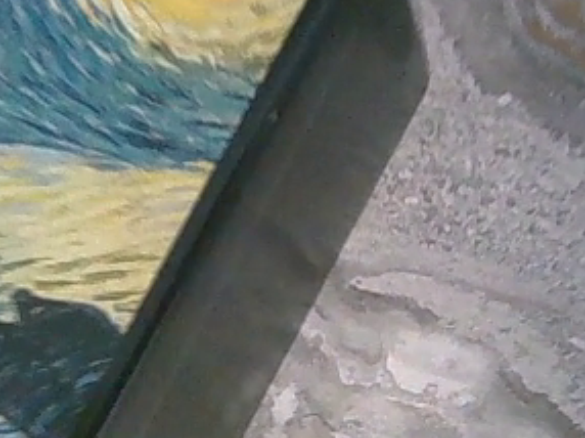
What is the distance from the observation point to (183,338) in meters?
0.124

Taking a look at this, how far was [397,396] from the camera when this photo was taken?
0.187 metres

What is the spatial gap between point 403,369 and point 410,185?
0.142 feet

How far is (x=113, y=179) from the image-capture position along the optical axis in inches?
4.65

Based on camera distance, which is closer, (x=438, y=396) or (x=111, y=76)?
(x=111, y=76)

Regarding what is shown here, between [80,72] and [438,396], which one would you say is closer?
[80,72]

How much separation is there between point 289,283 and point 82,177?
6.0 cm

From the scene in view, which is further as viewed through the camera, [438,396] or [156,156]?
[438,396]

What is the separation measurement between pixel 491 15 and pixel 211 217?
11.2cm

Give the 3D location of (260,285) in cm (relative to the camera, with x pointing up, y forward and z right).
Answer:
(-1.2, 15.0, -0.6)

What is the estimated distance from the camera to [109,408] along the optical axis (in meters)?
0.114

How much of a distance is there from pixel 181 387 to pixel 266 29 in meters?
0.061

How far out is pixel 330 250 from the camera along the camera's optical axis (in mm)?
186

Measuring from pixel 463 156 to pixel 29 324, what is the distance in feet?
0.369

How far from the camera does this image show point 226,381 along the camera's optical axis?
0.158m

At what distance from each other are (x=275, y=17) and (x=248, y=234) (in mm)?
35

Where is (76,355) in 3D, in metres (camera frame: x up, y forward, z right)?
(-0.019, 0.115, -0.031)

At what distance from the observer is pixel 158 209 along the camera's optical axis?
115mm

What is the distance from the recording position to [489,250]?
0.187 meters

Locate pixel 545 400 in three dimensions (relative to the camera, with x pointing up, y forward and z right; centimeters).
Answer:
(-3.9, 17.8, 5.5)

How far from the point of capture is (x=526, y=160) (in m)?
0.187
